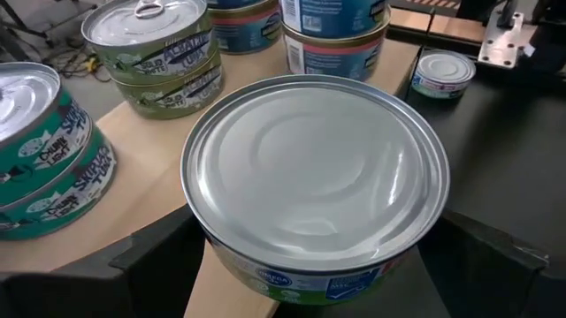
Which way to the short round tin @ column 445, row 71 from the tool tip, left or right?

right

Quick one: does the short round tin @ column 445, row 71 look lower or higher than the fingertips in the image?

higher

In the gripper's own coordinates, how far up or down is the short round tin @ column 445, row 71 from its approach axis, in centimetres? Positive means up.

3.7

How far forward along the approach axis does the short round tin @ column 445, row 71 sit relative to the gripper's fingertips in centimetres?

34.0

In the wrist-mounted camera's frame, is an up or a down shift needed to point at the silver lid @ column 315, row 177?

up

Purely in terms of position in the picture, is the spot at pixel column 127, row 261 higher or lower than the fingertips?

lower

